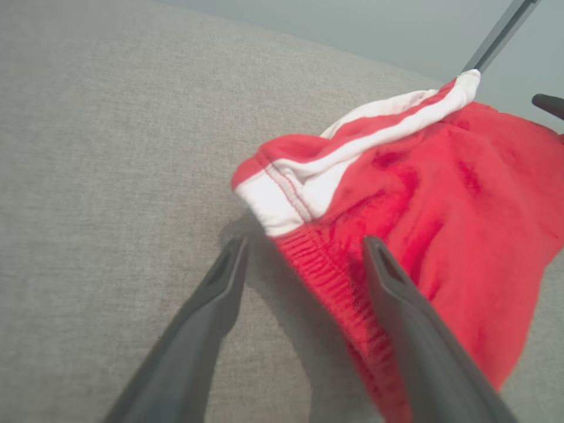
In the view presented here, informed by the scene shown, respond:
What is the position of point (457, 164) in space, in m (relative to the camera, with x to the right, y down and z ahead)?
(0.112, -0.030, 0.176)

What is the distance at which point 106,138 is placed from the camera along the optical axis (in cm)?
15.0

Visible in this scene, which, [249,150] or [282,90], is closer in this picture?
[249,150]

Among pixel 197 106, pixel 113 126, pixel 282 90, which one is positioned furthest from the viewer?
pixel 282 90

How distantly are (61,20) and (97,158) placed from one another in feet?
0.45

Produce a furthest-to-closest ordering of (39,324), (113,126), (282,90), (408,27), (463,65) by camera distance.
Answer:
(463,65)
(408,27)
(282,90)
(113,126)
(39,324)

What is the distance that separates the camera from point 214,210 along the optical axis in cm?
14.2

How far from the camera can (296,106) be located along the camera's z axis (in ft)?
0.72

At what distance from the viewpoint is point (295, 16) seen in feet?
1.90

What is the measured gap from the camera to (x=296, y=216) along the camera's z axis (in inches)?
4.23

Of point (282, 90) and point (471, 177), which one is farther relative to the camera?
point (282, 90)

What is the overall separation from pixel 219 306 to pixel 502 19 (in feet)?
2.78

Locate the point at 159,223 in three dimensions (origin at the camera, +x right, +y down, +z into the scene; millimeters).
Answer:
(-53, 5, 131)

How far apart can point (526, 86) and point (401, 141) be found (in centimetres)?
87.6

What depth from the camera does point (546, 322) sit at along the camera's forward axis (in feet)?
0.54

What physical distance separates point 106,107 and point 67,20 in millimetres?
101

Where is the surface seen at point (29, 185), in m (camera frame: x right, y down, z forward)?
(-0.103, -0.010, 0.125)

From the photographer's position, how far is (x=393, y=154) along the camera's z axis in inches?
5.98

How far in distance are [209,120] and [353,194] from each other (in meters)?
0.10

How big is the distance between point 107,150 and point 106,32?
0.403ft

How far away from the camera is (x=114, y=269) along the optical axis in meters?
0.12

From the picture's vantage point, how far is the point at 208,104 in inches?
7.45

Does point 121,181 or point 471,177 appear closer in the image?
point 121,181
